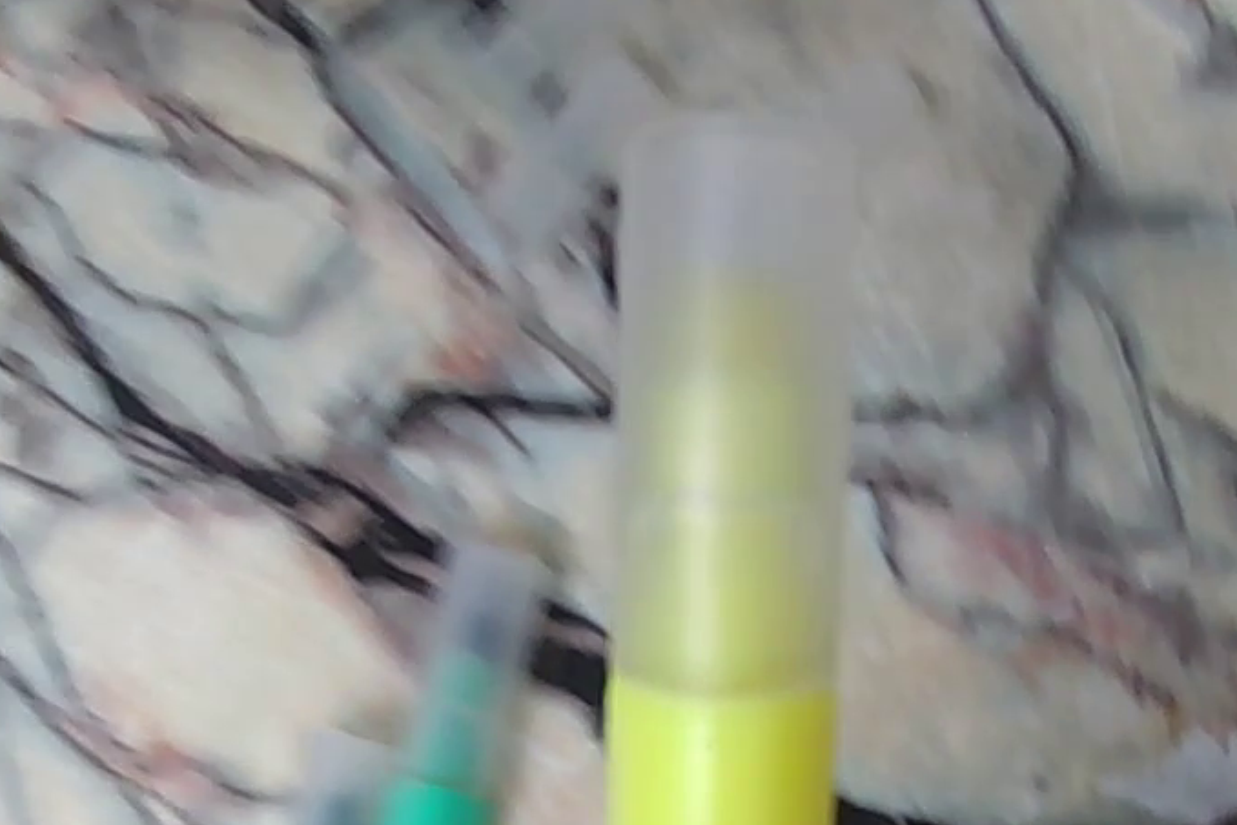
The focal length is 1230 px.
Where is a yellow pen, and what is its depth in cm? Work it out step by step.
Pixel: (736, 210)
Edges: (609, 815), (831, 821)
Span in pixels = sqrt((831 - 609)^2 + (821 - 815)^2) = 222 px
True span ≈ 1.4 cm
Distance = focal length * true span / span in pixels = 1230 * 1.4 / 222 = 7.8 cm
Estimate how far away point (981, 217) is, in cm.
18.7
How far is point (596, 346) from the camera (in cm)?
19.2
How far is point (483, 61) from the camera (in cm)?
21.0
